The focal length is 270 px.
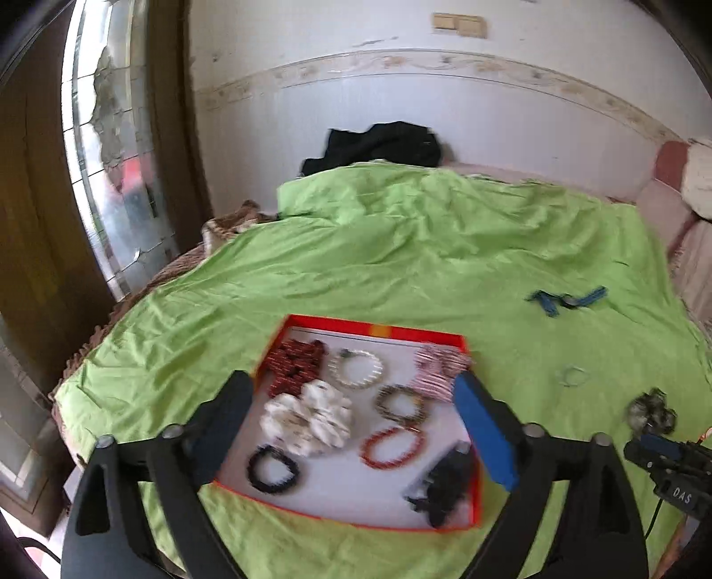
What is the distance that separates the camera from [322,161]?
75.6 centimetres

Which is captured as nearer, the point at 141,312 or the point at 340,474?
the point at 340,474

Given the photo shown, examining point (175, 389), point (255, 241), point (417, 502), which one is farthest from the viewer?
point (255, 241)

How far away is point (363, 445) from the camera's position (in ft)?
0.860

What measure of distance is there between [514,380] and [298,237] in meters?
0.509

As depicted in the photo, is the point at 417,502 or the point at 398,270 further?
the point at 398,270

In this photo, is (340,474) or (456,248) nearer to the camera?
(340,474)

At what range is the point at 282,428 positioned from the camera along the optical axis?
244mm

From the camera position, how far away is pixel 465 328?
1.345 ft

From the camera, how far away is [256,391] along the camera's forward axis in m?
0.314

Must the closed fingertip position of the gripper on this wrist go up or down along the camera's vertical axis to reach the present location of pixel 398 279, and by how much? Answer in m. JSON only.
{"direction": "up", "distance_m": 0.072}

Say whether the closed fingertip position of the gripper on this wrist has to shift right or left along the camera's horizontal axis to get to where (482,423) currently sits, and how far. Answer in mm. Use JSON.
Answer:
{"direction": "right", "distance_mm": 44}

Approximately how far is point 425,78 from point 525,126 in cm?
35.0

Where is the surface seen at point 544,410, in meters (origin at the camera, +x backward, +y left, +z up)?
(-0.276, -0.251, -0.149)

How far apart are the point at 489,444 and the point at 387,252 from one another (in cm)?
53.8

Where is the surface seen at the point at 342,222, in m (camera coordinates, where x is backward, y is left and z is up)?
(-0.649, 0.029, 0.184)

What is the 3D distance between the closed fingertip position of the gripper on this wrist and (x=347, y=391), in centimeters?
20.9

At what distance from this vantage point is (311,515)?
7.46 inches

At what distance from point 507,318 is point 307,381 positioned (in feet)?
1.135

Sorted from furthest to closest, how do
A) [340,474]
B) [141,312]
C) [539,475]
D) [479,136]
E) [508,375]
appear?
[479,136] → [141,312] → [508,375] → [340,474] → [539,475]

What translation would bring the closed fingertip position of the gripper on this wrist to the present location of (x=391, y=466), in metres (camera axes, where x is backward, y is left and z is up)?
(-0.109, -0.038, -0.138)

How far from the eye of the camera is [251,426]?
27.7 centimetres

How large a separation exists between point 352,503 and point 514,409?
228mm

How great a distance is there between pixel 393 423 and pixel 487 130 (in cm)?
86.2

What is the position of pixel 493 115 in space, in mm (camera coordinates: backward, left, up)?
(-634, -435, 570)

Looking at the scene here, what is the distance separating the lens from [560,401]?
282 millimetres

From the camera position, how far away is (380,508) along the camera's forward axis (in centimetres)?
20.4
